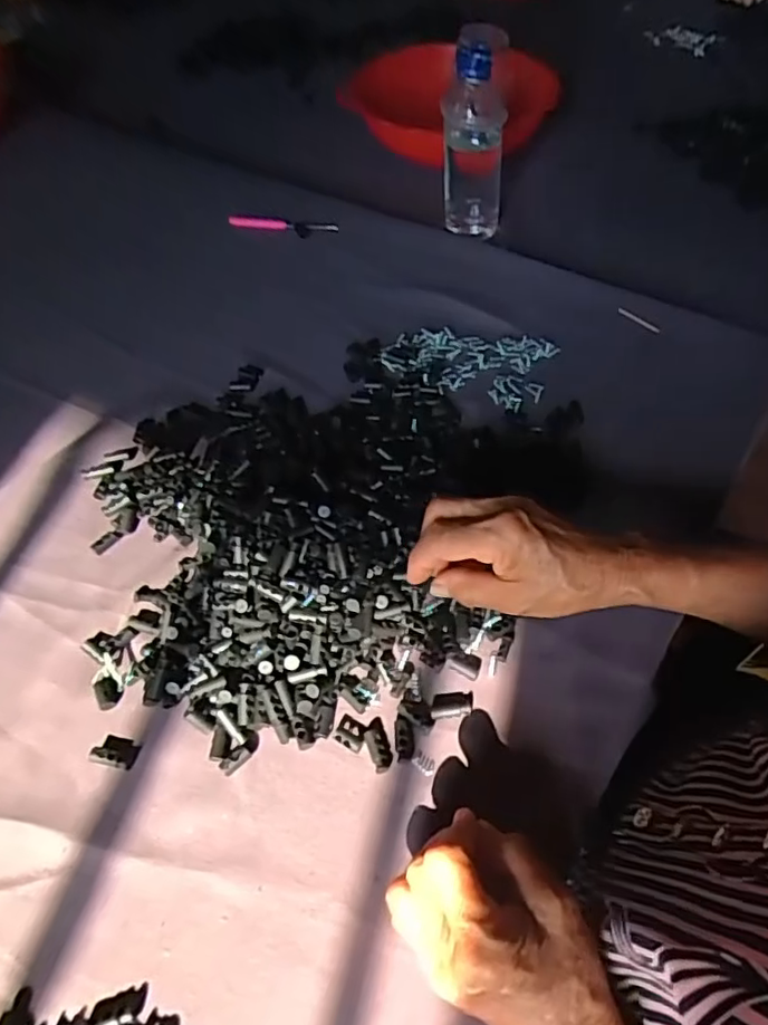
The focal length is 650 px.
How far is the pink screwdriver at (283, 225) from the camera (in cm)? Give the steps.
Edge pixels: (227, 221), (338, 232)
Physical span across the line of sight ~ 11.8 cm
Apparent span = sqrt((338 - 227)**2 + (232 - 221)**2) = 112 px
Distance from the camera = focal length * physical span / apparent span = 650 * 11.8 / 112 = 68.5 cm
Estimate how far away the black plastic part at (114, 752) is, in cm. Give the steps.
Edge pixels: (91, 747), (136, 760)
Physical span across the line of sight ~ 2.7 cm
Apparent span = sqrt((136 - 91)**2 + (760 - 747)**2) = 47 px
Distance from the camera = focal length * physical span / apparent span = 650 * 2.7 / 47 = 37.3 cm
